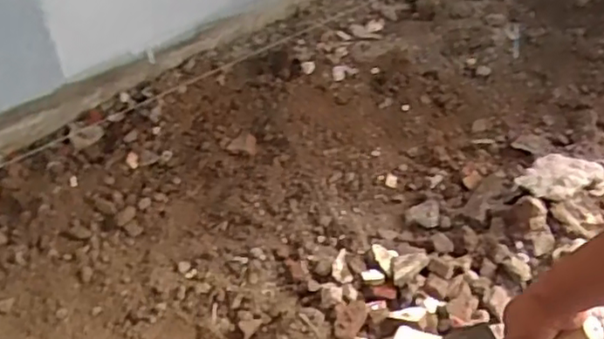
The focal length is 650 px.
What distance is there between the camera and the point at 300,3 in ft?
6.435

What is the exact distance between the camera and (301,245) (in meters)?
1.483

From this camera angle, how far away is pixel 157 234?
1.498 meters

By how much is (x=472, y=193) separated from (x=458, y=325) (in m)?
0.335

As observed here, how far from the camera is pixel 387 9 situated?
2031mm

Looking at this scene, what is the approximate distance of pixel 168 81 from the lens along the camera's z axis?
1737 mm

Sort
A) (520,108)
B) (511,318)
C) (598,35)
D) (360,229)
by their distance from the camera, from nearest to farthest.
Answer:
1. (511,318)
2. (360,229)
3. (520,108)
4. (598,35)

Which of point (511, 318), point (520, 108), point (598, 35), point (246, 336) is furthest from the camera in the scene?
point (598, 35)

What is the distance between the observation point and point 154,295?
138.5 cm

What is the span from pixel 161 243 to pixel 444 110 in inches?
33.05

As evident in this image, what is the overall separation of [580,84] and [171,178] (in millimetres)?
1158

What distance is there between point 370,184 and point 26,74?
2.799 ft

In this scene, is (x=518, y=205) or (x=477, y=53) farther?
(x=477, y=53)

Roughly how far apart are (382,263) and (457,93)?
0.678 meters

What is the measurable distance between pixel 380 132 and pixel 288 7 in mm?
506

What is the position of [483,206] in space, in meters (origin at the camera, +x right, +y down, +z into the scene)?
(0.398, 0.083, 1.423)

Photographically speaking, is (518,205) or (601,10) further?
(601,10)

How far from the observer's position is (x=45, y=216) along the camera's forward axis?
1.491 metres

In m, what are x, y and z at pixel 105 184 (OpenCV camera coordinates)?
(-0.478, 0.036, 1.577)

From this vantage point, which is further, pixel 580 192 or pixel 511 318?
pixel 580 192

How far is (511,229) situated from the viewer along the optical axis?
134.5 cm

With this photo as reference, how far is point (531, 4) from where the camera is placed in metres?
2.093

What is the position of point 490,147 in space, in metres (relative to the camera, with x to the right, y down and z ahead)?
(0.481, -0.055, 1.660)
